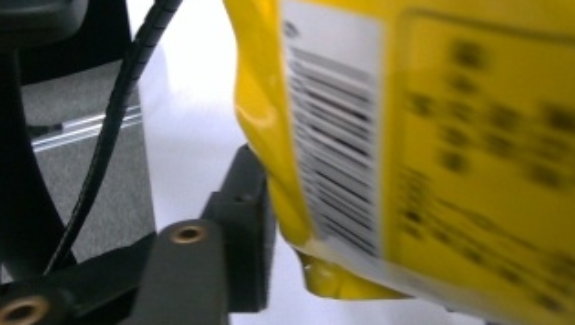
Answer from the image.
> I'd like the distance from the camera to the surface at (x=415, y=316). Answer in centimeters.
The camera is 15.5 centimeters from the surface at (x=415, y=316).
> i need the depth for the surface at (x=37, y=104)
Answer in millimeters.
1243 millimeters from the camera.
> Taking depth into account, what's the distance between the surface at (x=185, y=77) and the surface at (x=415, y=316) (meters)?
They're about 0.198 meters apart.
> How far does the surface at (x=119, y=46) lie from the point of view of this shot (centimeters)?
About 115.7 centimeters from the camera.
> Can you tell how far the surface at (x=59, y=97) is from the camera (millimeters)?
It's roughly 1253 millimeters from the lens.
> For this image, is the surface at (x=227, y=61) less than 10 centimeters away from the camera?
no
